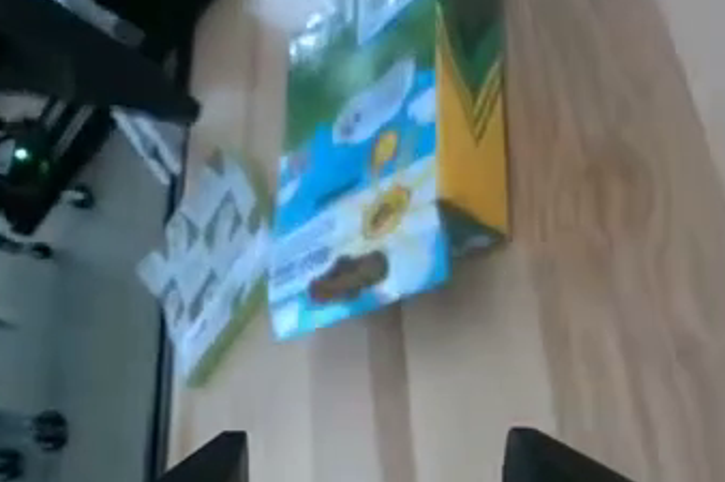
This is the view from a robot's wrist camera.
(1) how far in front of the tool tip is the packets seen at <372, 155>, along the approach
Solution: approximately 9.8 cm
